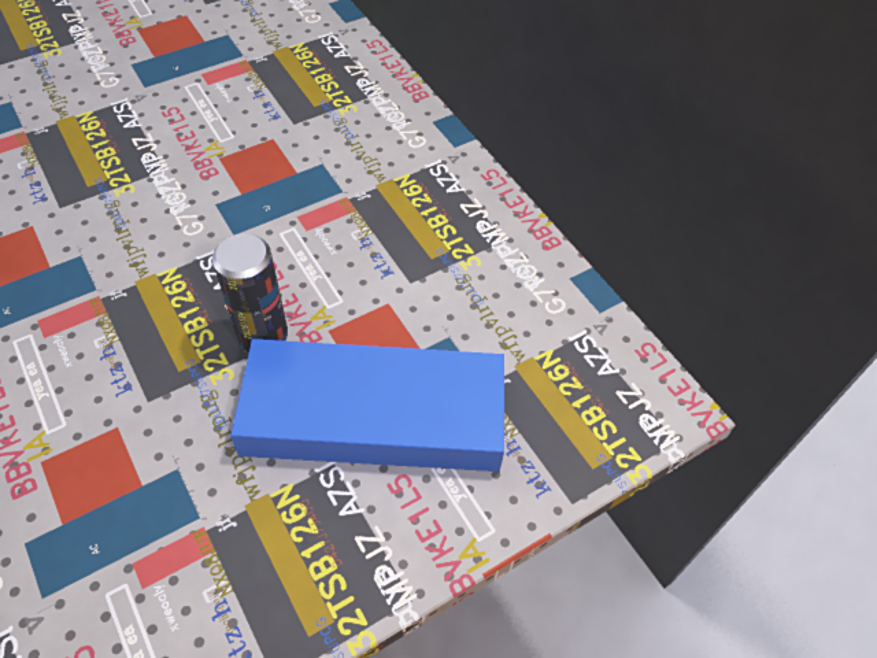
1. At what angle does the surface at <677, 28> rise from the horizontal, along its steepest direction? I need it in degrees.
90°.
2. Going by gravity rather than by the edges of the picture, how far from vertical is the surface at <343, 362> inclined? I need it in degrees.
90°.
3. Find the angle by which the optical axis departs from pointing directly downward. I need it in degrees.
35°.
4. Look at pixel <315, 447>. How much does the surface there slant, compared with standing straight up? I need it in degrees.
1°.
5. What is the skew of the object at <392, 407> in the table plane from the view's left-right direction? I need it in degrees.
3°.
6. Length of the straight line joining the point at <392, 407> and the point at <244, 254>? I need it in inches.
7.7in.
